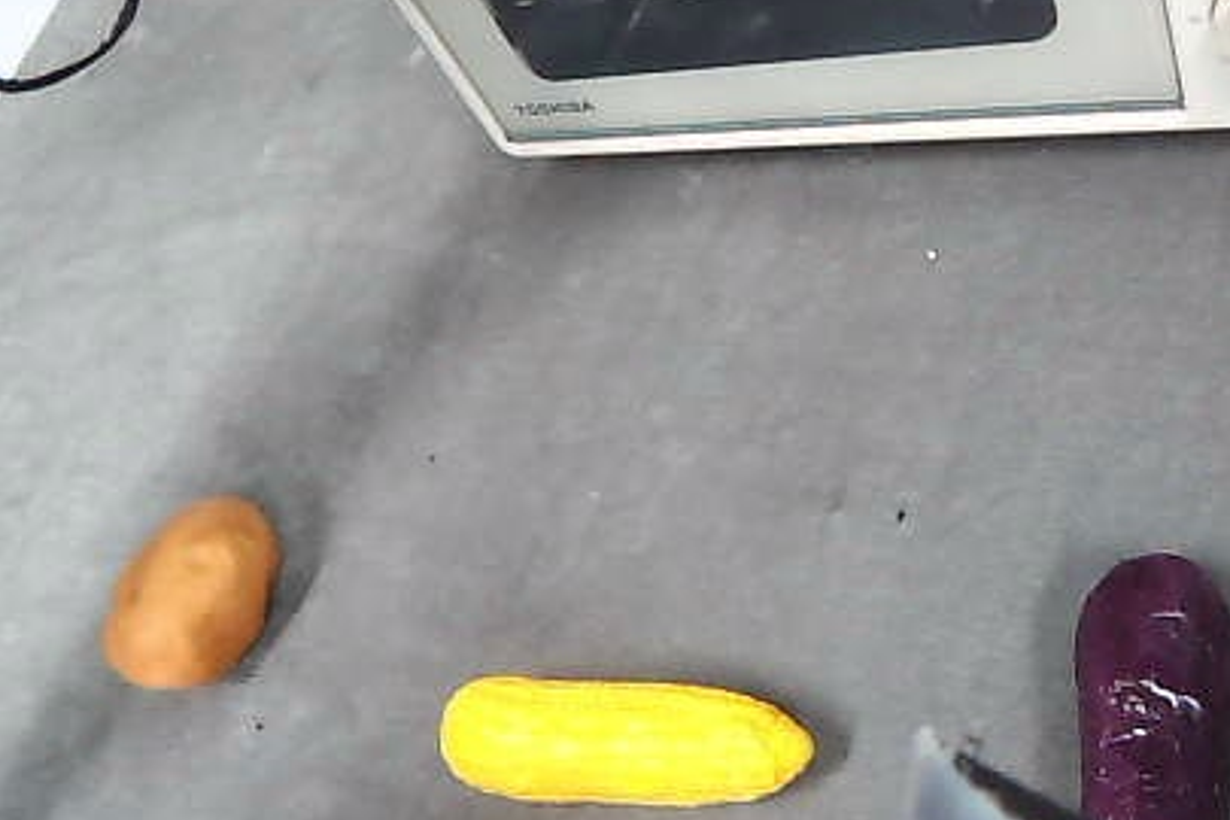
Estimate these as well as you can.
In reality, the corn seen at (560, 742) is 0.040 metres wide.
